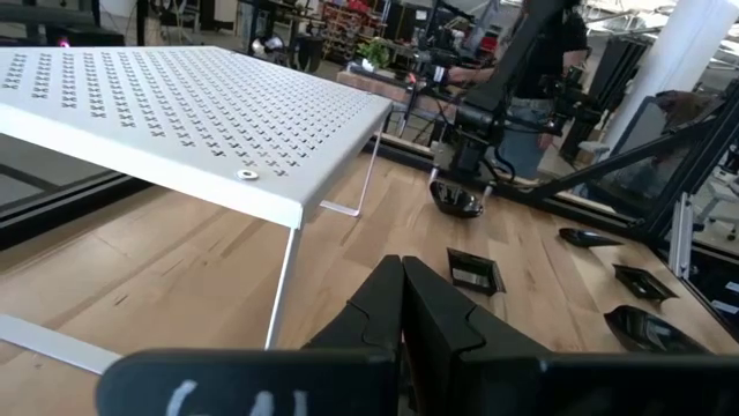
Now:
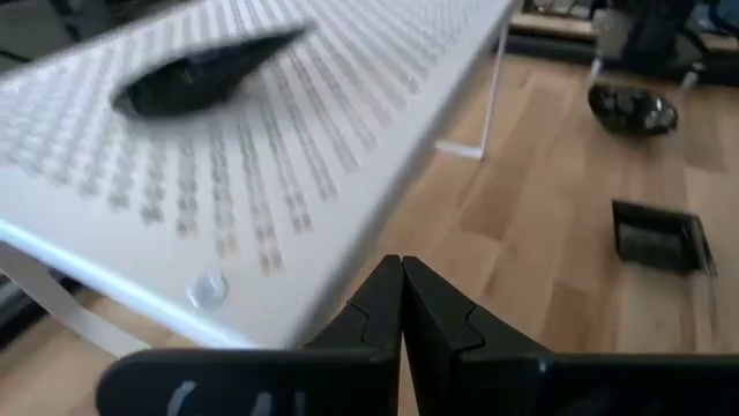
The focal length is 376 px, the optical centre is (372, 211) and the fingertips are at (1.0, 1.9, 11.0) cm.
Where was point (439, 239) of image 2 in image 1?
[328, 264]
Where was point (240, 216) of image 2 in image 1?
[251, 154]
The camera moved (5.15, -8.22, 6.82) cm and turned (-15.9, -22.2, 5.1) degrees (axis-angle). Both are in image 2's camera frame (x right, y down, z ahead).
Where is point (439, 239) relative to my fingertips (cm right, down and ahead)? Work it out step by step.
Match in image 1: (328, 264)
Lens distortion: small
Without the rotation = (328, 264) rotated by (15.9, 22.2, -5.1) degrees = (478, 155)
Disparity in y = 155 - 239 = -84 px
Pixels from centre = 155 - 211 = -56 px
Depth = (focal length × move down - pixels from centre × move ahead) / disparity = (376 × (-8.22) - (-56) × 6.82) / (-84) = (-3090.72 - (-381.92)) / (-84) = -2708.8 / (-84) = 32.2 cm
Right of the camera = (x - centre x) × depth / focal length = (439 - 372) × 32.2 / 376 = 5.7 cm
Down from the camera = (y - centre y) × depth / focal length = (239 - 211) × 32.2 / 376 = 2.4 cm
Offset = (right, down, depth) - fingertips = (5.7, 2.4, 32.2) - (1.0, 1.9, 11.0) = (4.7, 0.5, 21.2) cm
Between the fingers? no
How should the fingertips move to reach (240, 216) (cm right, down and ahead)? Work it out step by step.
Match in image 1: (251, 154)
Lens distortion: small
Without the rotation = (251, 154) rotated by (15.9, 22.2, -5.1) degrees = (388, 50)
Disparity in y = 50 - 216 = -166 px
Pixels from centre = 50 - 211 = -161 px
Depth = (focal length × move down - pixels from centre × move ahead) / disparity = (376 × (-8.22) - (-161) × 6.82) / (-166) = (-3090.72 - (-1098.02)) / (-166) = -1992.7 / (-166) = 12.0 cm
Right of the camera = (x - centre x) × depth / focal length = (240 - 372) × 12.0 / 376 = -4.2 cm
Down from the camera = (y - centre y) × depth / focal length = (216 - 211) × 12.0 / 376 = 0.2 cm
Offset = (right, down, depth) - fingertips = (-4.2, 0.2, 12.0) - (1.0, 1.9, 11.0) = (-5.2, -1.7, 1.0) cm
Between the fingers? no
